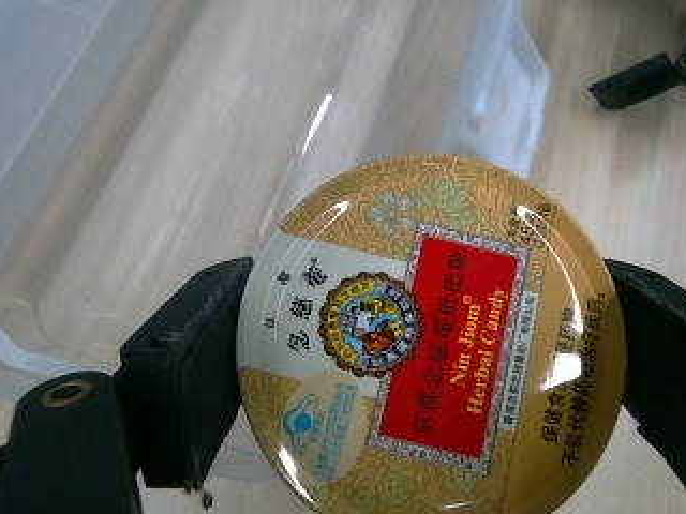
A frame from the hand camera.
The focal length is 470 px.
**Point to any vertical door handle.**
This photo doesn't show any vertical door handle.

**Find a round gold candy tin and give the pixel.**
(431, 339)

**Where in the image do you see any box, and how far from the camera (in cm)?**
(142, 161), 27 centimetres

